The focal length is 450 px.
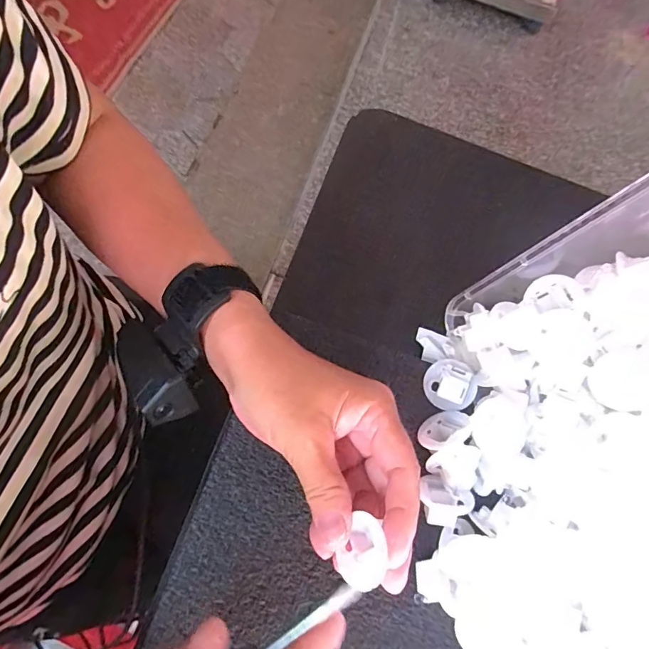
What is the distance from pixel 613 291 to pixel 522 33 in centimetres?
164.9

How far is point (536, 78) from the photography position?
1540 millimetres

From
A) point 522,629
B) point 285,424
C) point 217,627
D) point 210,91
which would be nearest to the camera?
point 217,627

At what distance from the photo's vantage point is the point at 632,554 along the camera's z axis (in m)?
0.256

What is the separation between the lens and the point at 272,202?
1.215m

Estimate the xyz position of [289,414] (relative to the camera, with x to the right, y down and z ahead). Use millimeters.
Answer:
(-18, 45, 225)

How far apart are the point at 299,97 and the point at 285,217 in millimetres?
382

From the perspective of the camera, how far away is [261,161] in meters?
1.229

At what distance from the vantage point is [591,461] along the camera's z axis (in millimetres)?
254

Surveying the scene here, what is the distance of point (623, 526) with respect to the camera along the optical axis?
0.256 meters

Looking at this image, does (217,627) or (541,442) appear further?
(541,442)

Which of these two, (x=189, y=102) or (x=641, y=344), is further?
(x=189, y=102)

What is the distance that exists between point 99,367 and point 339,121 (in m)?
1.199

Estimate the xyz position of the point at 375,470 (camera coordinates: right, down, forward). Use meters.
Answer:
(0.027, 0.077, 0.239)

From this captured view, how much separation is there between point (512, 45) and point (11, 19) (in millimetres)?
1737

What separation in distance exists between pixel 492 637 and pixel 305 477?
14.5cm

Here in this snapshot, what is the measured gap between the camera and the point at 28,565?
0.304 metres

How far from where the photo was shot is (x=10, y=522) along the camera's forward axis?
0.894 ft

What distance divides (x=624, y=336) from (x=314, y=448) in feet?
0.616

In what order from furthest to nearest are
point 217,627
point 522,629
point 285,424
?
point 522,629
point 285,424
point 217,627

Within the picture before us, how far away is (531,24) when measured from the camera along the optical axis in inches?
59.22

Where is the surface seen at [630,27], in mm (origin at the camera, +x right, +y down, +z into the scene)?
(1055, -1024, 1602)

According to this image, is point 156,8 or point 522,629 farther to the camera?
point 156,8
